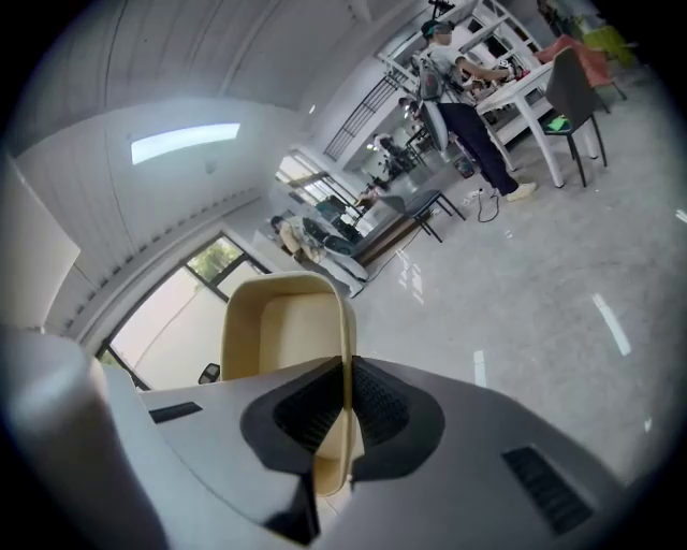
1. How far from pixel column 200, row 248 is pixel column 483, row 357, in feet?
11.7
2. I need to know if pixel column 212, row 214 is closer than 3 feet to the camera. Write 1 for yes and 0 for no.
0
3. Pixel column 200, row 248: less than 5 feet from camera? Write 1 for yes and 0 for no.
0
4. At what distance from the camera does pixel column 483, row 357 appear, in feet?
2.0
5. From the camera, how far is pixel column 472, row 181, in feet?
5.2
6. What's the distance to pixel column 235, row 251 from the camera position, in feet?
8.4
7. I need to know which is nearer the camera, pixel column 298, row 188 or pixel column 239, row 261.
pixel column 239, row 261
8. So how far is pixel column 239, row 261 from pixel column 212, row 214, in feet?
3.1
